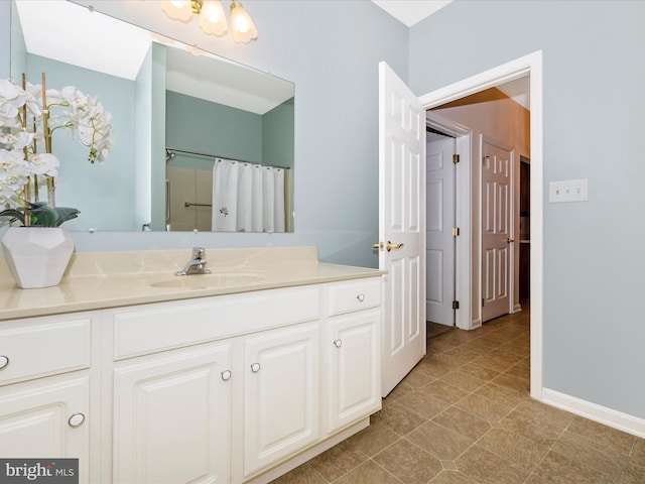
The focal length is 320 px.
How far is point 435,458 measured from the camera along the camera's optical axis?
1359 millimetres

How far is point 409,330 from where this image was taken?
2.17 metres

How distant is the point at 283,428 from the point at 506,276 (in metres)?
3.48

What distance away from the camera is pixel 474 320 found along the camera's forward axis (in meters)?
3.26

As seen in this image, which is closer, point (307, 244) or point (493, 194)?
point (307, 244)

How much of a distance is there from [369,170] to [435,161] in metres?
1.47

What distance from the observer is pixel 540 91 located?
1845mm

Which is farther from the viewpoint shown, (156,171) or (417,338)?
(417,338)

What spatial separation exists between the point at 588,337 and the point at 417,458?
45.2 inches

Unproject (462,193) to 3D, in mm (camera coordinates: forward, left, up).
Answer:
(3223, -1423, 498)

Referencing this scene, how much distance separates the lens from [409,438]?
4.91 feet

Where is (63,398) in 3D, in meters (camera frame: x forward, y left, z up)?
(0.77, 0.63, -0.38)

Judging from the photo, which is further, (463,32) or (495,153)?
(495,153)

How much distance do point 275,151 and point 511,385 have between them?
2051mm

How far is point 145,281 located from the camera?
1.16m

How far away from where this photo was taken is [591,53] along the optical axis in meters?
1.67

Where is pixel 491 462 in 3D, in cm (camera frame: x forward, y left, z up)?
(134, -71, -93)

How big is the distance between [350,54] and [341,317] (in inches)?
69.9

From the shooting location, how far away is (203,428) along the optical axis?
99cm

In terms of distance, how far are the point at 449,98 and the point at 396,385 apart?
6.70 ft

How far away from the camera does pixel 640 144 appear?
1526 millimetres

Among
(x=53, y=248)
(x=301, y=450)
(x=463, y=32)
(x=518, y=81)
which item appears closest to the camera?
(x=53, y=248)

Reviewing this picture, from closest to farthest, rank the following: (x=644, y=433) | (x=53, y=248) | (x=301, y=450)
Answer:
(x=53, y=248), (x=301, y=450), (x=644, y=433)
